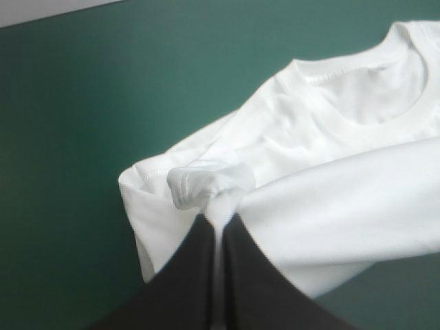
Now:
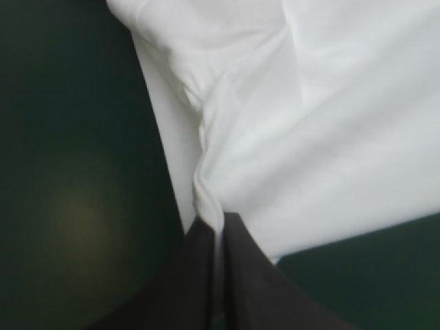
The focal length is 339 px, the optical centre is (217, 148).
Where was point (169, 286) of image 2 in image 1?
on the gripper
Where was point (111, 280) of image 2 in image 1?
out of view
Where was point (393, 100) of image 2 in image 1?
out of view
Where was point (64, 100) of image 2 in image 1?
out of view
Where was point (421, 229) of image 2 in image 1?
out of view
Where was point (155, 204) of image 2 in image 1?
out of view
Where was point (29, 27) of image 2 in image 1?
out of view
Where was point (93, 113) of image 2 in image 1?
out of view
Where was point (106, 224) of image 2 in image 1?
out of view
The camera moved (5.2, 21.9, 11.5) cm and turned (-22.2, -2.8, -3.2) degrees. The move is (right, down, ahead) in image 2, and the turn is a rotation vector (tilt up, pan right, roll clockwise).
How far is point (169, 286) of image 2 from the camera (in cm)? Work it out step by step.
In image 1: it moves with the camera, so can't triangulate
Depth by eye ≈ 7.3 cm
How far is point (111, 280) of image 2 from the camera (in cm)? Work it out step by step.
In image 1: out of view, so can't triangulate
Depth by eye ≈ 18.4 cm
